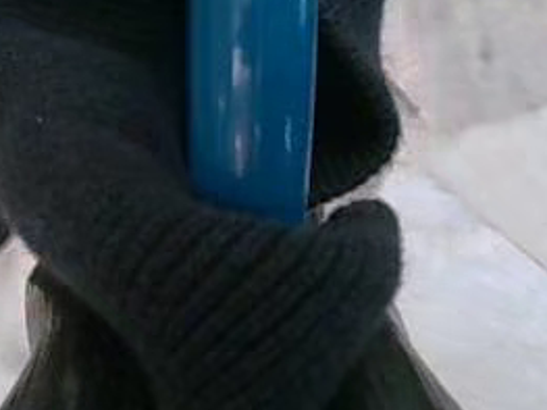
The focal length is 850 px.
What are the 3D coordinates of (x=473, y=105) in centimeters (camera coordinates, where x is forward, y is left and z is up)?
(98.2, -21.7, 11.2)

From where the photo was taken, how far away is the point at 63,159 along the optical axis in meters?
0.068

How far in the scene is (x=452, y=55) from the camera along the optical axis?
1.013 metres

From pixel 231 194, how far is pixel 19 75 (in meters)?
0.024

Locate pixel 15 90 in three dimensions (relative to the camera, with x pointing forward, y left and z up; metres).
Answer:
(0.077, 0.025, 0.011)

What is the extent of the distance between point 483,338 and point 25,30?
2.686 feet

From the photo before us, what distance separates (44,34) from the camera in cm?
8.4

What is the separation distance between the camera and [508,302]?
2.879 feet

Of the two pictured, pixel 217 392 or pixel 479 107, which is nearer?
pixel 217 392

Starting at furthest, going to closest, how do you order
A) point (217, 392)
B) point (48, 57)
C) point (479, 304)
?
point (479, 304) > point (48, 57) > point (217, 392)

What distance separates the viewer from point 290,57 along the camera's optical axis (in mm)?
74

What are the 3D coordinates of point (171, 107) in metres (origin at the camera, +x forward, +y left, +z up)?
(0.081, 0.010, 0.010)

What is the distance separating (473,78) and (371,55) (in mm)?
945

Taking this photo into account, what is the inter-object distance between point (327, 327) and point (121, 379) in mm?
15

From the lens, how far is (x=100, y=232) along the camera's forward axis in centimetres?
6.1

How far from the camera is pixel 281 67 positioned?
0.243ft

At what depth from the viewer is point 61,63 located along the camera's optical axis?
80mm

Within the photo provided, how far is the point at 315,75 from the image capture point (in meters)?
0.085

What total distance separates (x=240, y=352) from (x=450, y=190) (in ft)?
2.922

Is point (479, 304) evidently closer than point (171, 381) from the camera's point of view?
No

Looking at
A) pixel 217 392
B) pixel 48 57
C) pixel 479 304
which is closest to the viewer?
pixel 217 392

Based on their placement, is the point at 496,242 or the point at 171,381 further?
the point at 496,242

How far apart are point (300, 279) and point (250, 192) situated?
0.016 m
